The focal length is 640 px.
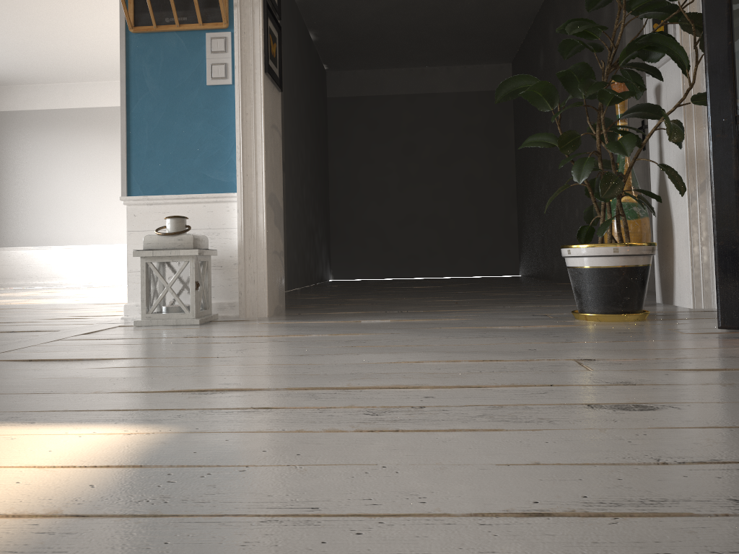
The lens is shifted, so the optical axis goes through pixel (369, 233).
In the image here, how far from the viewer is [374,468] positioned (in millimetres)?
771

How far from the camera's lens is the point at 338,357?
1.68 metres

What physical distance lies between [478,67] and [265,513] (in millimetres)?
8968

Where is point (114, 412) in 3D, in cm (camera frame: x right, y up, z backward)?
(-45, -31, -111)

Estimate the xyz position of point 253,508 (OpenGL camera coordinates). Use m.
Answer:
(-0.12, -0.28, -0.66)

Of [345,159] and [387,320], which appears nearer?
[387,320]

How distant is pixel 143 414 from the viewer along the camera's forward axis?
109 centimetres

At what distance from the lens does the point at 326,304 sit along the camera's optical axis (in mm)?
3857

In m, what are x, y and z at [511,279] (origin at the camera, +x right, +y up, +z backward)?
(1.65, -0.54, -7.44)

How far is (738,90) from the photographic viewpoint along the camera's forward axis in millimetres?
1974

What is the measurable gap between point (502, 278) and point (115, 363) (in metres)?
6.74

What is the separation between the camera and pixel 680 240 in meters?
2.99

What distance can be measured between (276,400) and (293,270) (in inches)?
196

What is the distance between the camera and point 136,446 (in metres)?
0.89

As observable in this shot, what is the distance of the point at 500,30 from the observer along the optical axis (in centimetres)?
772

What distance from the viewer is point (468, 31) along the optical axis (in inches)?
304

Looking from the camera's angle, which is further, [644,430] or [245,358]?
[245,358]

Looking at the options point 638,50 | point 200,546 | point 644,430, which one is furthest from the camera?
point 638,50

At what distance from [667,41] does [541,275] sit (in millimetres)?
5254

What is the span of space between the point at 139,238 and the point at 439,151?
6414mm

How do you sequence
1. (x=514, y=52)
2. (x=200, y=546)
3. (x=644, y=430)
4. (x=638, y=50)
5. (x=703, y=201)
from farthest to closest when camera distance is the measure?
(x=514, y=52), (x=703, y=201), (x=638, y=50), (x=644, y=430), (x=200, y=546)

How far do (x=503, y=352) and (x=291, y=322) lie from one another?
4.05ft
